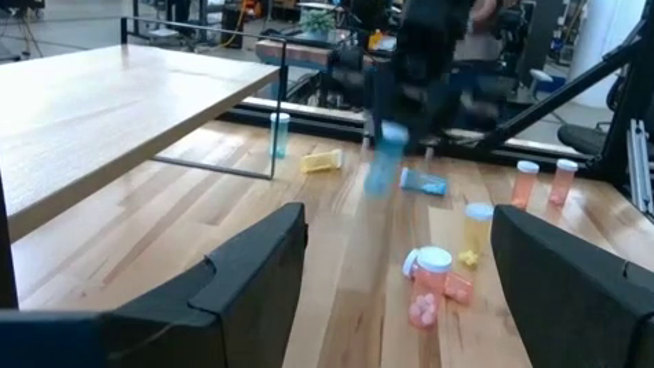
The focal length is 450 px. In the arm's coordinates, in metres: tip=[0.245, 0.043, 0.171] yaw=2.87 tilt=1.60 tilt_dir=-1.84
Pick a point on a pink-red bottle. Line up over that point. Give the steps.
Pink-red bottle: at (456, 291)
Spot straight below the gripper: below the picture
Gap right in the picture ≈ 0.092 m
Gap up in the picture ≈ 0.239 m
Picture right, in the arm's axes = (cos(yaw), sin(yaw)) = (cos(2.87), sin(2.87)) = (-0.963, 0.268)
Picture up, in the arm's axes = (-sin(yaw), cos(yaw)) = (-0.268, -0.963)
Move = gap right · picture right + gap up · picture up = 0.092 · (-0.963, 0.268) + 0.239 · (-0.268, -0.963) = (-0.153, -0.206) m
New position = tip + move = (0.245, 0.043) + (-0.153, -0.206) = (0.092, -0.163) m
Distance to move = √((-0.153)² + (-0.206)²) = 0.257 m
Lined up already (within 0.02 m)? 0.257 ≥ 0.02, so no
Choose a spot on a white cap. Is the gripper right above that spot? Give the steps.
White cap: at (435, 259)
Spot straight below the gripper: below the picture
Gap right in the picture ≈ 0.059 m
Gap up in the picture ≈ 0.201 m
Picture right, in the arm's axes = (cos(yaw), sin(yaw)) = (cos(2.87), sin(2.87)) = (-0.963, 0.268)
Picture up, in the arm's axes = (-sin(yaw), cos(yaw)) = (-0.268, -0.963)
Move = gap right · picture right + gap up · picture up = 0.059 · (-0.963, 0.268) + 0.201 · (-0.268, -0.963) = (-0.111, -0.178) m
New position = tip + move = (0.245, 0.043) + (-0.111, -0.178) = (0.134, -0.135) m
Distance to move = √((-0.111)² + (-0.178)²) = 0.210 m
Lined up (within 0.02 m)? 0.210 ≥ 0.02, so no
